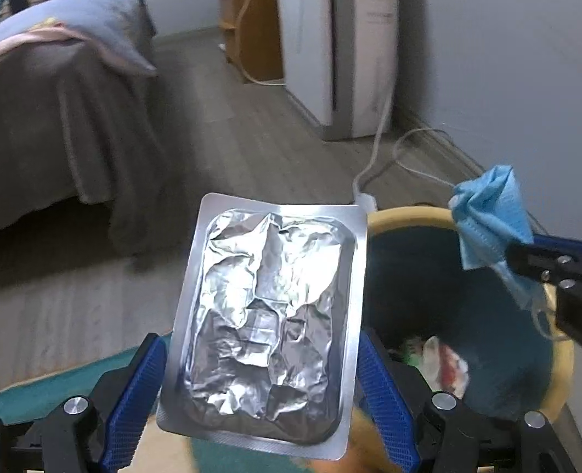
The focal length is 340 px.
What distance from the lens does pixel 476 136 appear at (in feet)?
2.413

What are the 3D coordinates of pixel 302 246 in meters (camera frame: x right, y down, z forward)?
(0.004, 0.004, 0.127)

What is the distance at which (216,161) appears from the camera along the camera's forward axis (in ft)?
3.045

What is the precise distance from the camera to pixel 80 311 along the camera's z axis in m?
0.563

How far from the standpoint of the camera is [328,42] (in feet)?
2.563

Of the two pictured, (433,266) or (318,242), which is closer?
(318,242)

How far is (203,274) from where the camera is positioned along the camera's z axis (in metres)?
0.122

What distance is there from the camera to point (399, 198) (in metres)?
0.785

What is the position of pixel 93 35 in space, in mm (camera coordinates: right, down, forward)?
(-360, -388, 474)

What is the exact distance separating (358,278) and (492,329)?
12.43 inches

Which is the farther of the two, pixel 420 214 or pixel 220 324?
pixel 420 214

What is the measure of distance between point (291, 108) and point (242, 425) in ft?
3.933

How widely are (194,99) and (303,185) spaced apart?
2.602 ft

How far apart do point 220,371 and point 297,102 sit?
114.8 cm

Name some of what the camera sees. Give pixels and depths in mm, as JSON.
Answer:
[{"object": "silver foil blister pack", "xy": [267, 322], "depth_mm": 112}]

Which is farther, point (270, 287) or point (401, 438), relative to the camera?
point (270, 287)

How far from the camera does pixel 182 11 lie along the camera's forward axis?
7.791ft

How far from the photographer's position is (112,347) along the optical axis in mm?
512
